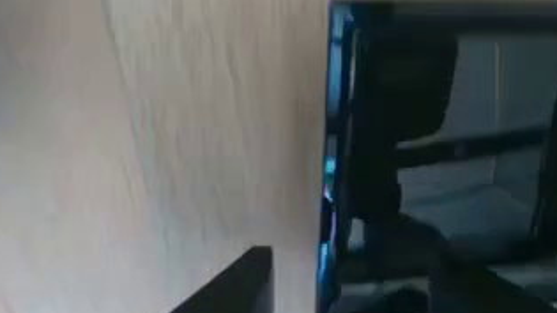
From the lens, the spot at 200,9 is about 12.2 cm away.
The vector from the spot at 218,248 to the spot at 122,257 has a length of 2.3 cm.
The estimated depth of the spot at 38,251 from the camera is 13.6 cm.
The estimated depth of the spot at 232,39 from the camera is 12.5 cm.
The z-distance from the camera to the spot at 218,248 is 14.1 cm.
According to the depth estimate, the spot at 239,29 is 12.4 cm from the camera.
